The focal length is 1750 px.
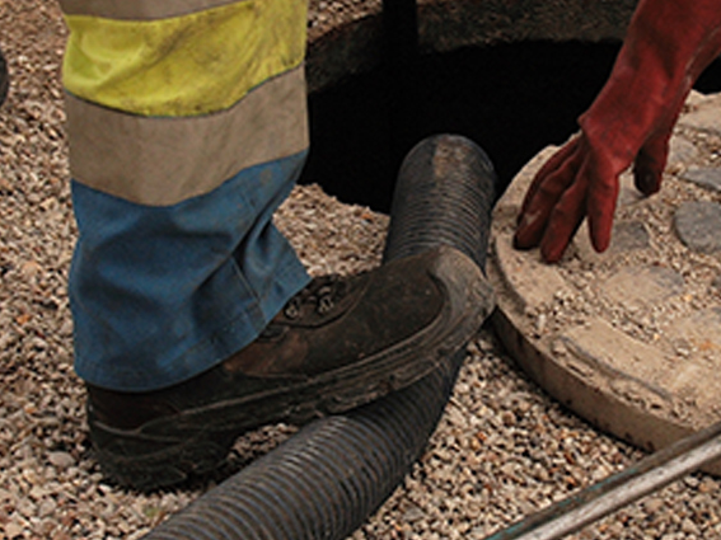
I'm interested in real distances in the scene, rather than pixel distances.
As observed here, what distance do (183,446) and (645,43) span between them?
84 centimetres

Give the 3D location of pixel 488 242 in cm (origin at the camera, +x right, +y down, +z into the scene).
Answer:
(20, -4, 268)

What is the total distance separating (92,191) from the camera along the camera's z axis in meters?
2.08

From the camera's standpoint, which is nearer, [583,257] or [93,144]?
[93,144]

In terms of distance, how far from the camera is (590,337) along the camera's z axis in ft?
7.98

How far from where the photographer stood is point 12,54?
337cm

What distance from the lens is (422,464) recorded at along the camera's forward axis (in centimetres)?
237

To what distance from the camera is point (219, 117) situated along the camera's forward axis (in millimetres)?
2022

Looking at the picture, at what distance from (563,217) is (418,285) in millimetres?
338

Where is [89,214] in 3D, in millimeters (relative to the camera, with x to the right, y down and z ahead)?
(-316, -67, 2095)

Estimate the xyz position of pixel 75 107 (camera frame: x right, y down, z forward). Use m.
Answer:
(-0.32, -0.19, 2.04)

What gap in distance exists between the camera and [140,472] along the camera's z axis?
2288 mm

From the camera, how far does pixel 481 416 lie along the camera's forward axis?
245cm

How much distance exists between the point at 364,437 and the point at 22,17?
161 cm

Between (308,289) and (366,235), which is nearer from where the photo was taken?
(308,289)

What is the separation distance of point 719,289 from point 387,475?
621 millimetres

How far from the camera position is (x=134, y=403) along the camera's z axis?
2.23 m

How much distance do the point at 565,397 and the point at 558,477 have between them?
150 mm

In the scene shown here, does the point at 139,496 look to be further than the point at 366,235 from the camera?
No

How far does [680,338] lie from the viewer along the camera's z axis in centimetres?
242

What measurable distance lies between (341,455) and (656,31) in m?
0.75
